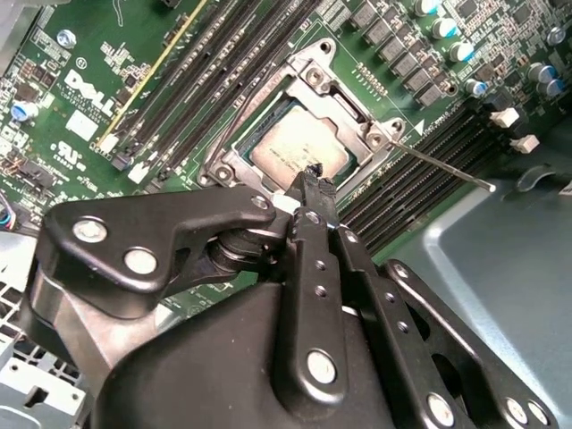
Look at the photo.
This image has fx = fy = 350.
please estimate depth for point (227,92) Around 178 mm
Judging by depth only, is point (190,302) nearer to the viewer than point (13,49)? No
Tell which is farther away: point (382,397) or point (275,85). Point (275,85)
How far is point (280,91) from where the picture was taken? Around 178 mm
Quick one: depth of point (483,191)? Around 207 mm
